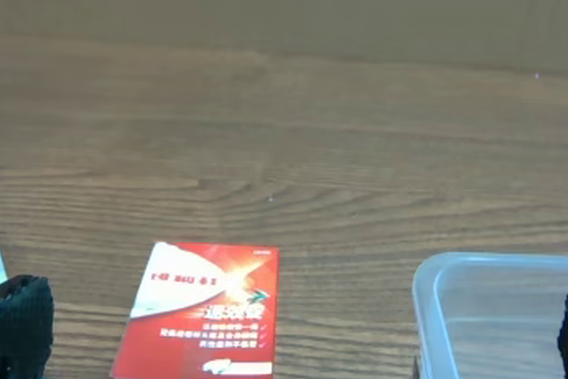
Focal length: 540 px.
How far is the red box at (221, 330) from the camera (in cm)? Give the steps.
True size ≈ 7.0 cm
Opposite edges: (127, 326), (274, 333)
Size in pixels = √((274 - 127)² + (333 - 326)²) = 147 px
Distance = focal length · true size / size in pixels = 540 · 7.0 / 147 = 25.7 cm
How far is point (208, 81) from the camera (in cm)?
54.5
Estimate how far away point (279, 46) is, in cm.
61.7
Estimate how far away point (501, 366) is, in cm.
28.2
